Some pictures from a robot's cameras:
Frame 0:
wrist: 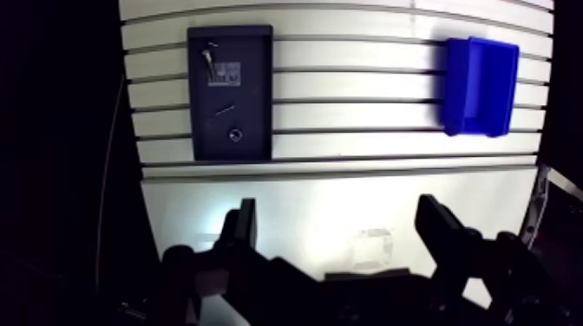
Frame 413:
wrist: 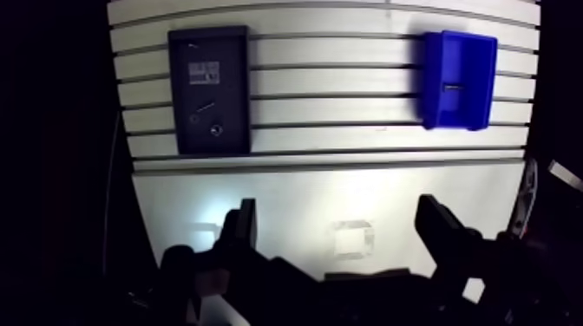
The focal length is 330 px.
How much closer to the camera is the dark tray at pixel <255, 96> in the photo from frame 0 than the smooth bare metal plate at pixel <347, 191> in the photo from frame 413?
0.085 m
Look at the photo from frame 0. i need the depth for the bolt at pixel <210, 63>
about 0.477 m
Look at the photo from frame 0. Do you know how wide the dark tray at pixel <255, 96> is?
about 0.127 m
